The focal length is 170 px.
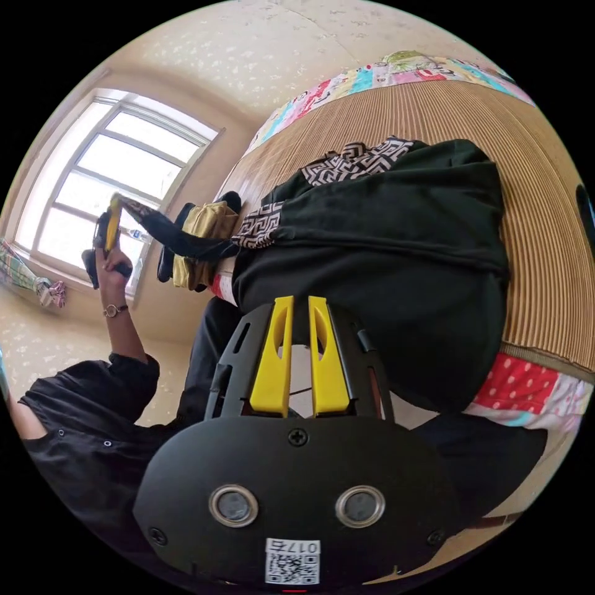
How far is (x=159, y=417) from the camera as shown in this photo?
0.634m

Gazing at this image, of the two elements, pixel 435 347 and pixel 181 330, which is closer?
pixel 435 347

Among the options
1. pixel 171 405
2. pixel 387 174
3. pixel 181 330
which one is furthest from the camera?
pixel 181 330

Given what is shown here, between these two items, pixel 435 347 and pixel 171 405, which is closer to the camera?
pixel 435 347

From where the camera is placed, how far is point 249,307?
0.392 meters

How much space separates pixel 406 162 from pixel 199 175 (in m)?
1.853

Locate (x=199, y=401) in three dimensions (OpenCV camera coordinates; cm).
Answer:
(-25.1, 25.3, 36.5)

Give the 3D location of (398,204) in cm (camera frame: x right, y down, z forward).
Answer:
(13.6, -13.3, 19.1)

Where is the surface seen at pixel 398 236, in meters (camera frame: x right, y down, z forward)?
(0.125, -0.083, 0.186)

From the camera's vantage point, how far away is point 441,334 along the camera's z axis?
0.137m

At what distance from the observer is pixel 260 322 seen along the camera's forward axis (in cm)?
9.4

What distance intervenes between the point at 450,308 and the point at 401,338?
0.201 ft

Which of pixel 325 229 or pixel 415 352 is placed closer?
pixel 415 352

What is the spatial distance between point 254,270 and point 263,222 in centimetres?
10.9

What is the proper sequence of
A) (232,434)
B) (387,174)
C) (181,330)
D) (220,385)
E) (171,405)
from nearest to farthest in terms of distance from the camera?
(232,434) → (220,385) → (387,174) → (171,405) → (181,330)

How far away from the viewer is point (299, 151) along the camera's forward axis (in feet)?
1.465

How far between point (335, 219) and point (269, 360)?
0.246 m

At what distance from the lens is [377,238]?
20.0 cm

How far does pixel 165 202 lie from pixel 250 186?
1.316 m

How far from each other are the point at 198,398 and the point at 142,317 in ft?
4.967

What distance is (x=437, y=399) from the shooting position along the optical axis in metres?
0.147

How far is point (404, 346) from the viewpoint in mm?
163

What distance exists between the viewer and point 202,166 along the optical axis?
1244mm
